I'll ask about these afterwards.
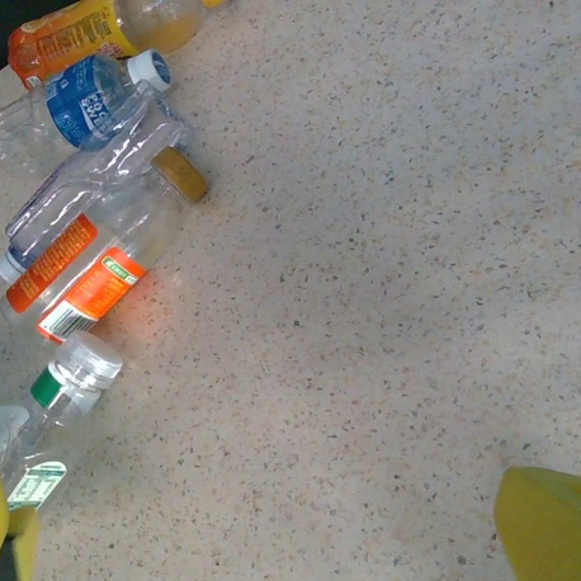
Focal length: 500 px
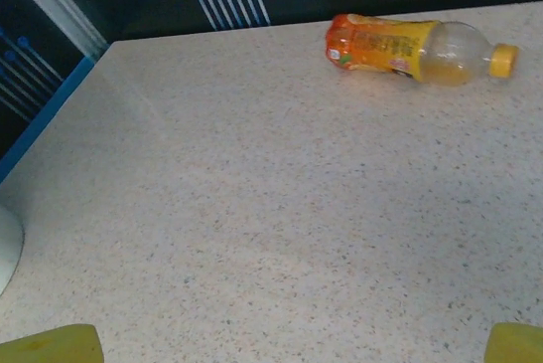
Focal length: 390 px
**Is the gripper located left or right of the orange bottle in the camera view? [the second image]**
left

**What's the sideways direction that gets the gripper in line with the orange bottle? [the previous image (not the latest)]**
left

